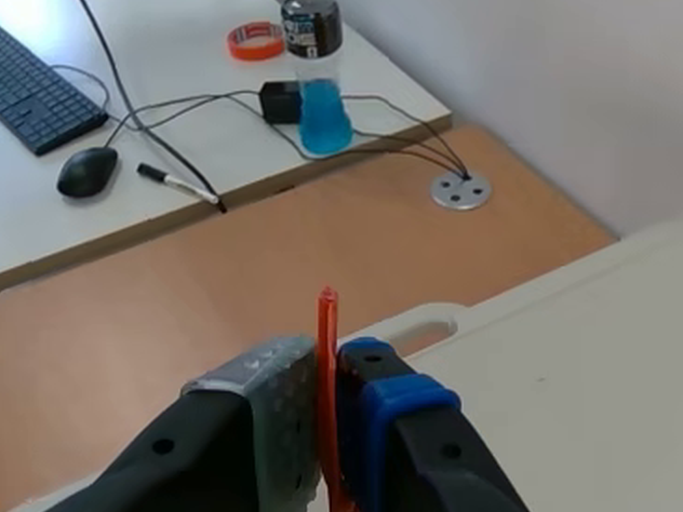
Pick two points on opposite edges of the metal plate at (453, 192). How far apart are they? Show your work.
Actual size ≈ 7.2 cm
Edges: (432, 191), (490, 191)
Size in pixels = 490 − 432 = 58 px
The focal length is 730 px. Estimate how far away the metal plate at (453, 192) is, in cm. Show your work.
Distance from the camera = focal length × actual size / size in pixels = 730 × 7.2 / 58 = 90.6 cm
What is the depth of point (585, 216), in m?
0.866
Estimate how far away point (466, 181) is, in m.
0.922
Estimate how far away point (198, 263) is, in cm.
84.7
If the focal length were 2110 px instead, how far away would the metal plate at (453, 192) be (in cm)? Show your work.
Distance from the camera = focal length × actual size / size in pixels = 2110 × 7.2 / 58 = 261.9 cm
